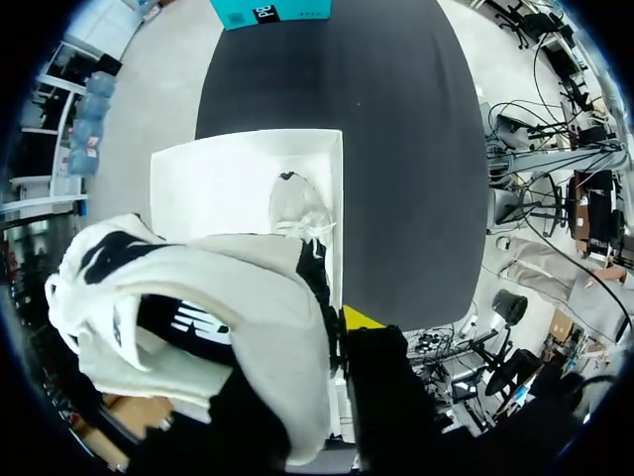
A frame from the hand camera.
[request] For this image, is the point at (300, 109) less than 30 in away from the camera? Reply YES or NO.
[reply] YES.
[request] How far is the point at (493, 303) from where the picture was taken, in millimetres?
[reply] 1284 mm.
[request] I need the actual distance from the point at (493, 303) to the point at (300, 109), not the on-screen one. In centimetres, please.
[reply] 199.8 cm.
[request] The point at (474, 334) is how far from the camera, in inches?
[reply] 51.9 in.
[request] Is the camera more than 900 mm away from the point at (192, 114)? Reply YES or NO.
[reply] NO.
